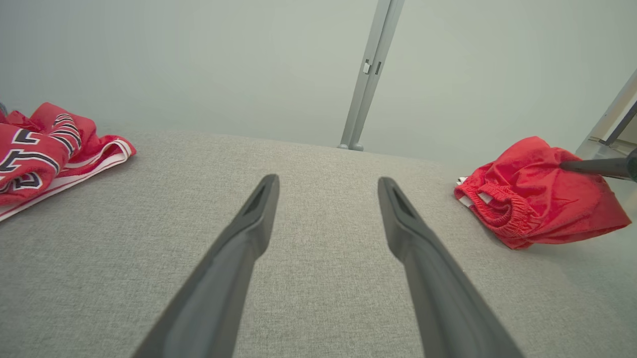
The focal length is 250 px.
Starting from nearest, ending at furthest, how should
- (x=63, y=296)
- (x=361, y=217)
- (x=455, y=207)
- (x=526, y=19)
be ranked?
(x=63, y=296), (x=361, y=217), (x=455, y=207), (x=526, y=19)

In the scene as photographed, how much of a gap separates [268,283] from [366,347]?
8.8 cm

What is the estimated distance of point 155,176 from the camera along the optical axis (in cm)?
27.9

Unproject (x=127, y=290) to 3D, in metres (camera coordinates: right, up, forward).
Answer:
(-0.141, -0.083, 0.177)

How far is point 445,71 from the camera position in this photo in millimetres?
694

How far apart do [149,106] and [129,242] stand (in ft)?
1.879

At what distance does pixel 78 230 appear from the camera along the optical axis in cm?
20.5

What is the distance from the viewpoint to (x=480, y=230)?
12.56 inches

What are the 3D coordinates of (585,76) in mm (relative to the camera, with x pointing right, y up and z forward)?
(886, 340, 752)

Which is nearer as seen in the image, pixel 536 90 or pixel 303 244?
pixel 303 244

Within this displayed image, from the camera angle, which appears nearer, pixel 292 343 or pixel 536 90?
pixel 292 343

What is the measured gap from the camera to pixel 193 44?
568 millimetres

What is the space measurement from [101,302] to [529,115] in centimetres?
113.2

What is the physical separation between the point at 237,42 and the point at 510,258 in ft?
2.193

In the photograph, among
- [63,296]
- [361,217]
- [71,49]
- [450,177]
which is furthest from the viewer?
[71,49]

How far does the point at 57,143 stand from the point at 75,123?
0.064m

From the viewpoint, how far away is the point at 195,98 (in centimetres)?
63.9

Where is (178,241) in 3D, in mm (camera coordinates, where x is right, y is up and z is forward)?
(-124, -56, 217)

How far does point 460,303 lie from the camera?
2.23 inches

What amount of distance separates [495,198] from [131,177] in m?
0.450

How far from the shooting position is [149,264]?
196 mm

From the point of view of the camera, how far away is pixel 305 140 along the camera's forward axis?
0.747 m

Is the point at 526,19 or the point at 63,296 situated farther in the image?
the point at 526,19
